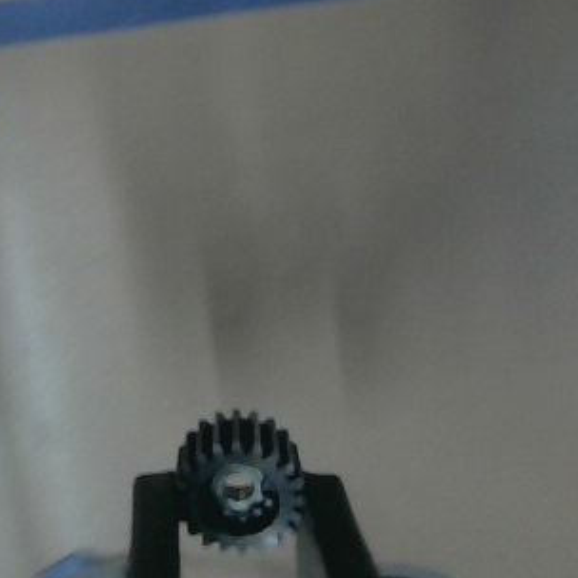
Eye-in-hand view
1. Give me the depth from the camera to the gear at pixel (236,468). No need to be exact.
15 cm or so.
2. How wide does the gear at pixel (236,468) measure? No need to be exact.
Probably around 2 cm.
